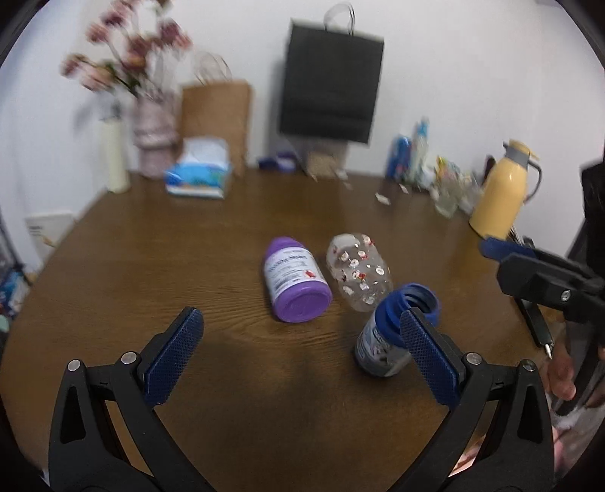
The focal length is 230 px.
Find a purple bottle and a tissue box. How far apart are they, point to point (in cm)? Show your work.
Purple bottle: at (299, 291), depth ≈ 22.2 cm
Tissue box: at (202, 171), depth ≈ 45.7 cm
Gap in the image plane ≈ 28.7 cm
Depth gap = 45.7 − 22.2 = 23.5 cm
Distance = √(gap in the image plane² + depth gap²) = √(28.7² + 23.5²) = 37.1 cm
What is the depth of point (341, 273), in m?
0.28
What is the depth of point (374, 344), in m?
0.19
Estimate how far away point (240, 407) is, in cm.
16.4
